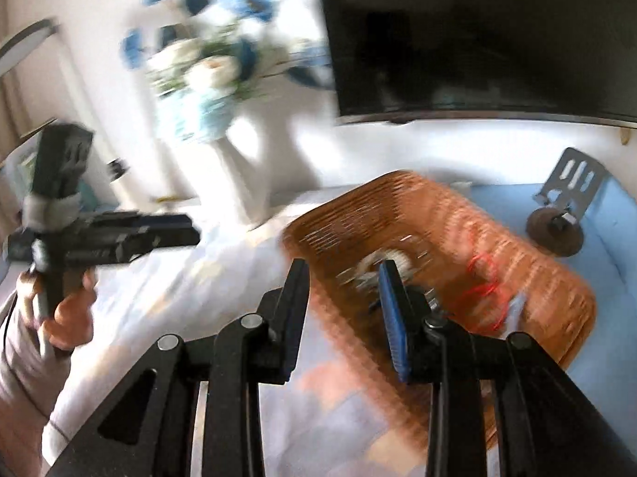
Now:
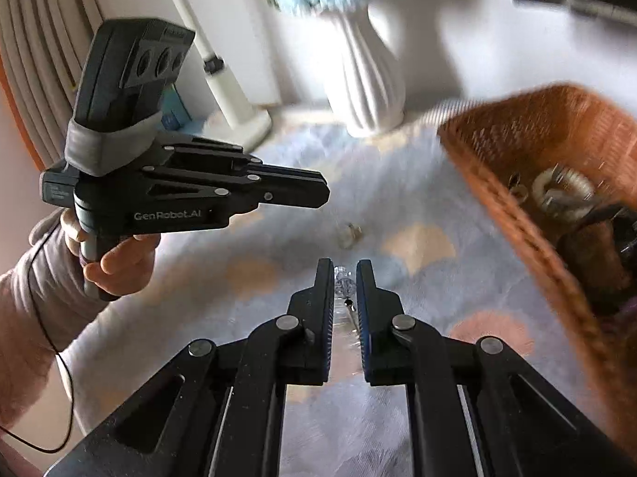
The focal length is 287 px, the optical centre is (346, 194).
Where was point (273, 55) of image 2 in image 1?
[164, 156]
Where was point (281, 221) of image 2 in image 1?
[182, 309]
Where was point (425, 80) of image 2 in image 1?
[286, 177]
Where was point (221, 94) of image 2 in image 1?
[122, 192]
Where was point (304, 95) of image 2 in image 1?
[190, 193]
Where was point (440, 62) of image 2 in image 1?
[296, 161]
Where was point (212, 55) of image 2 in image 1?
[114, 158]
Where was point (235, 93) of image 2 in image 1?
[135, 193]
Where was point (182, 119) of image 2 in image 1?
[94, 205]
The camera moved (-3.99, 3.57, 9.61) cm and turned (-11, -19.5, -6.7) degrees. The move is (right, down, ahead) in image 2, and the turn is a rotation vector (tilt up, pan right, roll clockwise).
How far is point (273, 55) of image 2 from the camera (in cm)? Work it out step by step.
Match in image 1: (164, 156)
Lens distortion: too large to triangulate
Depth ~ 44.1 cm
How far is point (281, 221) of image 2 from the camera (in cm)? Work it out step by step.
Match in image 1: (182, 309)
Lens distortion: too large to triangulate
Depth ~ 28.2 cm
